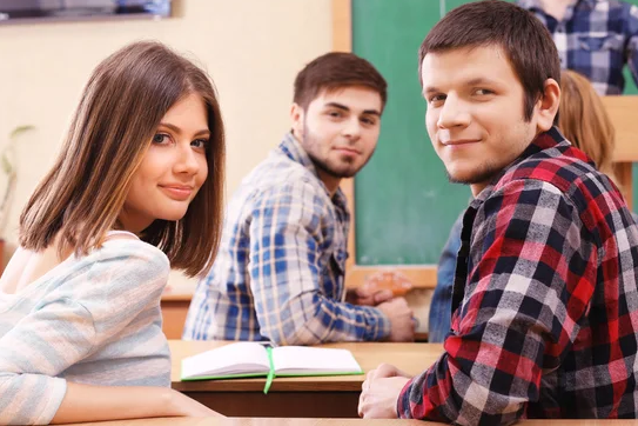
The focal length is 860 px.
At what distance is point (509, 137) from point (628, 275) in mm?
259

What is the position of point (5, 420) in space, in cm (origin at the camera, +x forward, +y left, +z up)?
(111, 40, -27)

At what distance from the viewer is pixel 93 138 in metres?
1.31

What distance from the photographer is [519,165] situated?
115 centimetres

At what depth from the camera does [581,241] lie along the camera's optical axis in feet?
3.58

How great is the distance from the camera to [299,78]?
8.99 ft

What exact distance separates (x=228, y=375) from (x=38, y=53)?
7.47ft

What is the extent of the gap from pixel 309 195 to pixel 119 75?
106 cm

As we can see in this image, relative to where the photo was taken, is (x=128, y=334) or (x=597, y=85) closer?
(x=128, y=334)

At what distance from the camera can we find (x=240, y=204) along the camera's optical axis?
2407 mm

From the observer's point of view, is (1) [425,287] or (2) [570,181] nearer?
(2) [570,181]

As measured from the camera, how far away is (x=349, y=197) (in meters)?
3.34

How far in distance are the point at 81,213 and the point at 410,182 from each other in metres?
2.21

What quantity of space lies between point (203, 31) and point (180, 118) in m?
2.19

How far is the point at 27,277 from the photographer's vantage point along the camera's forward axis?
1245 millimetres

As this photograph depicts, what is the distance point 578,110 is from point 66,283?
1644mm

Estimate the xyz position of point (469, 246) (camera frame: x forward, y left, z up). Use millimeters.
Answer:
(1243, -217, -48)

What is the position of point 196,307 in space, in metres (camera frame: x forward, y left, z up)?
(2.55, 0.36, -0.28)

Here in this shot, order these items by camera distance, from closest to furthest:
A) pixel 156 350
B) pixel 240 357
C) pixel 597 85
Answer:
pixel 156 350 < pixel 240 357 < pixel 597 85

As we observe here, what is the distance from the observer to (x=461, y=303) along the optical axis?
4.10 feet

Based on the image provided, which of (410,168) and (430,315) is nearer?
(430,315)

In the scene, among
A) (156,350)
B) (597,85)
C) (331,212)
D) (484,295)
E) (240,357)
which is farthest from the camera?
(597,85)

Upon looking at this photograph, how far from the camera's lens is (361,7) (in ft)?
11.0
